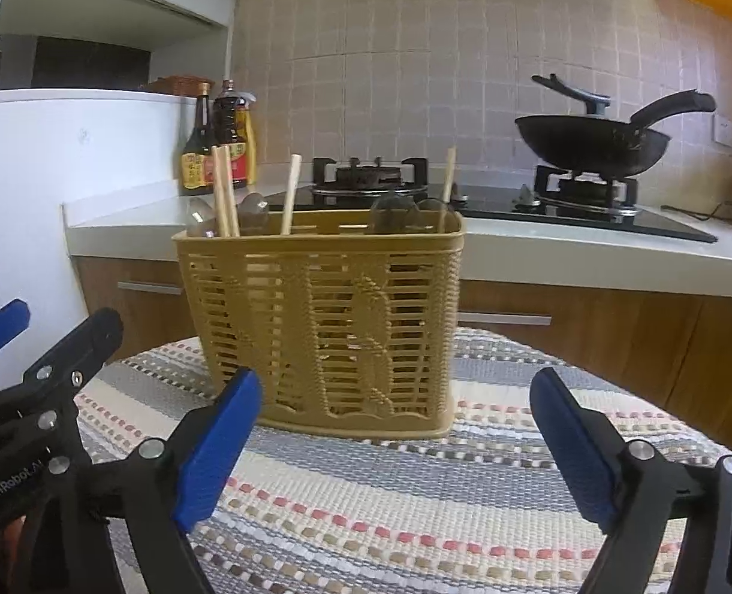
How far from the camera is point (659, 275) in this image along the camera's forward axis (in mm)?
312

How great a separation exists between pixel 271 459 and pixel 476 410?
0.509 feet

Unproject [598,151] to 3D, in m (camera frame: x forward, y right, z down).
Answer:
(0.467, 0.366, -0.230)

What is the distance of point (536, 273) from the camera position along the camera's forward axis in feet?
1.143

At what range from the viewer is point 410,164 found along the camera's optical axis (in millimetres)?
660

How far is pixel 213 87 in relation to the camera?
2.942 ft

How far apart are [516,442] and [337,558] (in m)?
0.142

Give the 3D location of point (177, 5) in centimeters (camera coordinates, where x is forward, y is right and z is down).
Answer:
(60.5, -49.0, -70.3)

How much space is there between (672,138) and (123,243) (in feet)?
4.169

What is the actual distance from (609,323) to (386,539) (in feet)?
1.151

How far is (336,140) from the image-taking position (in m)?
0.918

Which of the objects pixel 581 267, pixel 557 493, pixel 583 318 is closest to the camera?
pixel 557 493

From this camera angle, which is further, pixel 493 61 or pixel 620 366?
pixel 493 61

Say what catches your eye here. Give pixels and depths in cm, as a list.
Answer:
- kitchen counter (520, 236): 34.0 cm
- mat (400, 535): 17.3 cm
- basket (328, 320): 21.5 cm
- black wok (592, 143): 46.2 cm

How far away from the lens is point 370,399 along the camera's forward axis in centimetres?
23.5

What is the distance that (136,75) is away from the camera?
2.871ft

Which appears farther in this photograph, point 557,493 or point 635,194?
point 635,194

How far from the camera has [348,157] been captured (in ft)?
3.046
